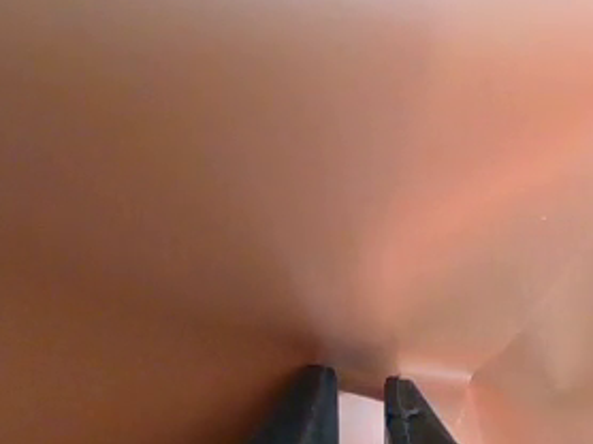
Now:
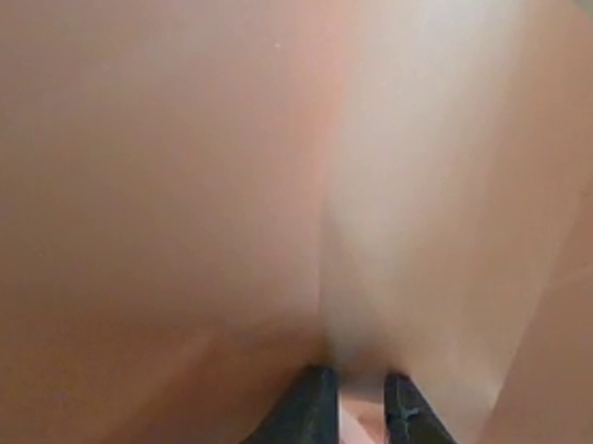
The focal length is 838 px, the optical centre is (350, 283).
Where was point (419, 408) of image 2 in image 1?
on the gripper
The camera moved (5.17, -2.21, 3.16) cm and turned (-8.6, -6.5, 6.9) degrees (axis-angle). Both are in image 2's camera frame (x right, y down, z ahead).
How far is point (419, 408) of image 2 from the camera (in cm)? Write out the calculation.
Match in image 1: it moves with the camera, so can't triangulate
Estimated depth ≈ 12.2 cm
